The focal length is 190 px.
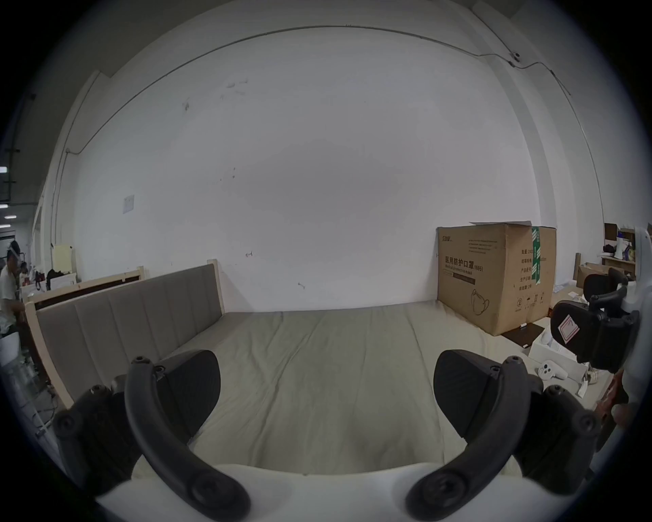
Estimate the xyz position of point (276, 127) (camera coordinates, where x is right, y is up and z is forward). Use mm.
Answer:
(-346, 930, 1102)

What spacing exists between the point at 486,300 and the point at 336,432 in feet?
2.76

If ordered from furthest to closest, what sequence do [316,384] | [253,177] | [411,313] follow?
[253,177] > [411,313] > [316,384]

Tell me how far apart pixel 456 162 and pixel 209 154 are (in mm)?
1836

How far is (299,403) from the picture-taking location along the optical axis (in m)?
0.45

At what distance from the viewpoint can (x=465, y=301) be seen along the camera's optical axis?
34.25 inches

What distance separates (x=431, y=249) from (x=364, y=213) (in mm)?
518

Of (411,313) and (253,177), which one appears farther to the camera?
(253,177)

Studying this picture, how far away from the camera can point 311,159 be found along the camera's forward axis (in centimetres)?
112.7

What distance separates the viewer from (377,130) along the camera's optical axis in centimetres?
108.5

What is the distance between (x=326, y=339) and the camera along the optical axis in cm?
82.4

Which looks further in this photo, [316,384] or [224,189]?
[224,189]

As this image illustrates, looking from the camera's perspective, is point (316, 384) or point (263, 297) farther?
point (263, 297)

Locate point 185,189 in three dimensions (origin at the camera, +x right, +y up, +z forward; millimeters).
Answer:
(-1073, 557, 1158)

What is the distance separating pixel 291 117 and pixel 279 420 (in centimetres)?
158.6

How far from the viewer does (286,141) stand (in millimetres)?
1114

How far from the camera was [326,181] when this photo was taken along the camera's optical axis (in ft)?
3.75

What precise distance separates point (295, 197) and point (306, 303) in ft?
2.23

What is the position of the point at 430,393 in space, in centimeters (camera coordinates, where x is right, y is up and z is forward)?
(29.8, -37.7, 41.9)

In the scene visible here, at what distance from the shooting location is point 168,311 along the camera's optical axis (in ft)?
2.27

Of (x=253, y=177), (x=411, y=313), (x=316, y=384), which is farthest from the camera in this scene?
(x=253, y=177)

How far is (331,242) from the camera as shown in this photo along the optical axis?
118.8 centimetres

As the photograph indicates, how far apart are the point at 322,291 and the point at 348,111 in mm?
1251
